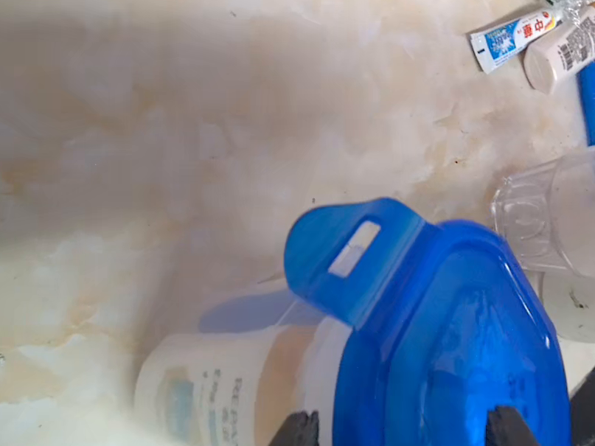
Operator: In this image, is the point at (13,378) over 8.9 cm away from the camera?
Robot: yes
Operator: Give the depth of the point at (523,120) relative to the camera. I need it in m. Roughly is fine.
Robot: 0.36
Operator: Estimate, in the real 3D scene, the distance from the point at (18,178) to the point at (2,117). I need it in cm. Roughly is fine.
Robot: 2
